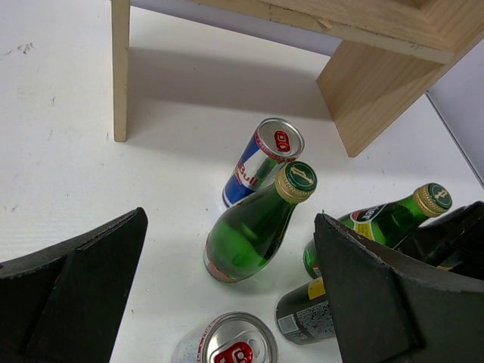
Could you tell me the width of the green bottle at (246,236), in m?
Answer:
0.049 m.
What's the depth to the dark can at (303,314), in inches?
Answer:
11.1 in.
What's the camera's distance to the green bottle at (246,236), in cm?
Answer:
25.4 cm.
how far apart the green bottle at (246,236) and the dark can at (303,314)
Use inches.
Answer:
4.0 in.
